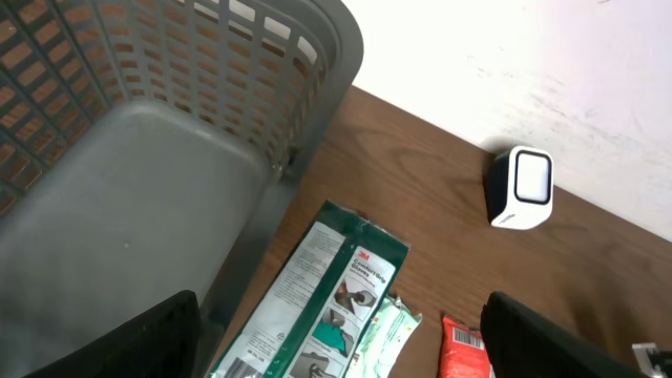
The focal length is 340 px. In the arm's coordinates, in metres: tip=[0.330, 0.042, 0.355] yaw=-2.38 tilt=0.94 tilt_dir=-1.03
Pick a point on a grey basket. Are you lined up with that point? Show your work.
Grey basket: at (158, 125)
Spot straight below the gripper: (248, 343)
Error right in the image ≈ -0.151 m
Error up in the image ≈ 0.260 m
Image right, in the arm's axes = (cos(yaw), sin(yaw)) = (cos(-2.38), sin(-2.38)) = (-0.724, -0.690)
Image up, in the arm's axes = (-sin(yaw), cos(yaw)) = (0.690, -0.724)
Move = error right × image right + error up × image up = -0.151 × (-0.724, -0.690) + 0.260 × (0.690, -0.724) = (0.289, -0.084) m
Goal = tip + move = (0.330, 0.042) + (0.289, -0.084) = (0.619, -0.042) m
Length of the move = √(0.289² + (-0.084)²) = 0.301 m
Lined up (within 0.02 m)? 0.301 ≥ 0.02, so no
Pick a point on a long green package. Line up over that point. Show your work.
Long green package: at (320, 299)
Spot straight below the gripper: (248, 343)
Error right in the image ≈ 0.082 m
Error up in the image ≈ 0.051 m
Image right, in the arm's axes = (cos(yaw), sin(yaw)) = (cos(-2.38), sin(-2.38)) = (-0.724, -0.690)
Image up, in the arm's axes = (-sin(yaw), cos(yaw)) = (0.690, -0.724)
Move = error right × image right + error up × image up = 0.082 × (-0.724, -0.690) + 0.051 × (0.690, -0.724) = (-0.024, -0.094) m
Goal = tip + move = (0.330, 0.042) + (-0.024, -0.094) = (0.306, -0.052) m
Length of the move = √((-0.024)² + (-0.094)²) = 0.097 m
Lined up to begin with (within 0.02 m)? 0.097 ≥ 0.02, so no
